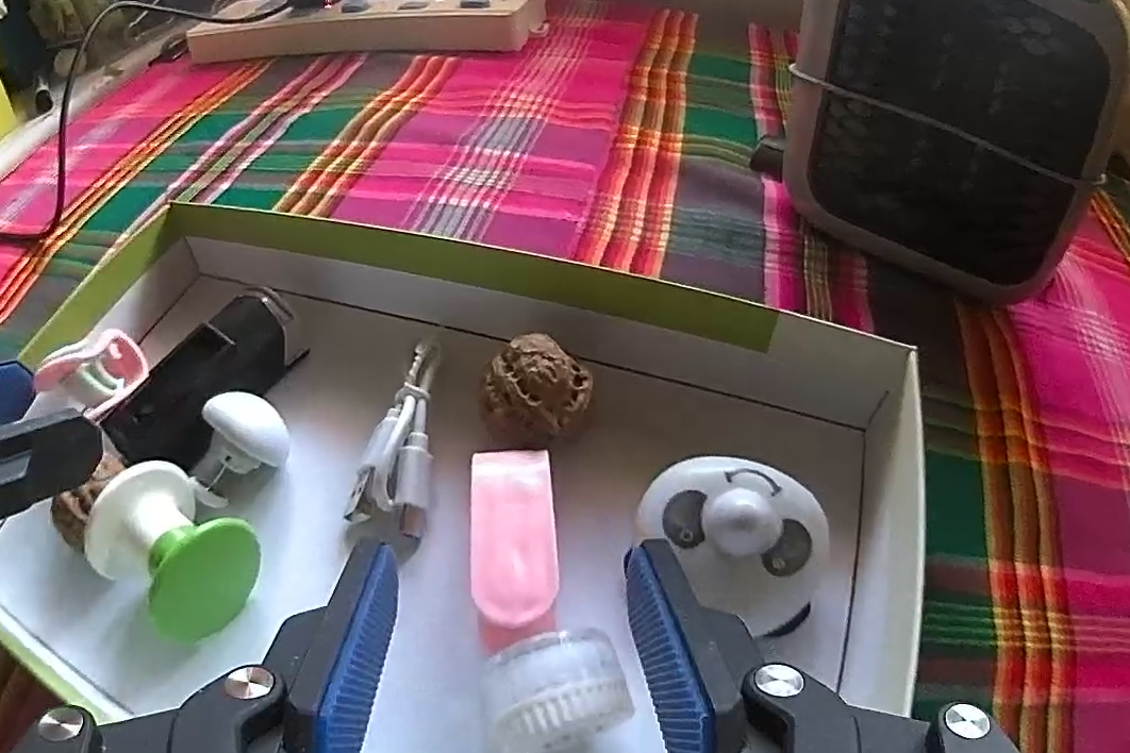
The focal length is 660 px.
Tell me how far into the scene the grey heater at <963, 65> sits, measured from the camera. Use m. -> 0.145 m
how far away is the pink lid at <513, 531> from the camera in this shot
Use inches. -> 5.2 in
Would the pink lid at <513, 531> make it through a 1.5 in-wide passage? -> yes
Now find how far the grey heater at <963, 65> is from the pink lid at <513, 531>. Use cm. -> 18.9 cm
